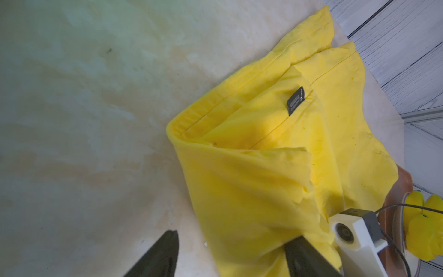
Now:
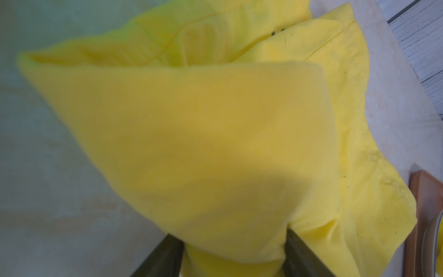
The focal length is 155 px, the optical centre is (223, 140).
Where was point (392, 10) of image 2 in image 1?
[347, 29]
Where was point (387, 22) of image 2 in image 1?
[345, 38]
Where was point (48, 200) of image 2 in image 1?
[95, 155]
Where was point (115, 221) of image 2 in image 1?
[140, 176]
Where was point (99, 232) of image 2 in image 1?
[129, 183]
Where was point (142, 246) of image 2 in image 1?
[160, 198]
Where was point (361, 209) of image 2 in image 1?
[331, 184]
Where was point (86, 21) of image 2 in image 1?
[121, 33]
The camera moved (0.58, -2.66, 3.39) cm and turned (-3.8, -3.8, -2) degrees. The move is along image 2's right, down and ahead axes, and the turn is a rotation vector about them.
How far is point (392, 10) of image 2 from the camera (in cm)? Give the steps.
Same point in image 1: (347, 29)
Lens distortion: small, but non-square pixels can throw off triangulation
Estimated depth ≈ 28.1 cm
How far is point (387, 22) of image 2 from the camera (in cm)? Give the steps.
Same point in image 1: (345, 38)
Lens distortion: small, but non-square pixels can throw off triangulation
Estimated depth ≈ 29.5 cm
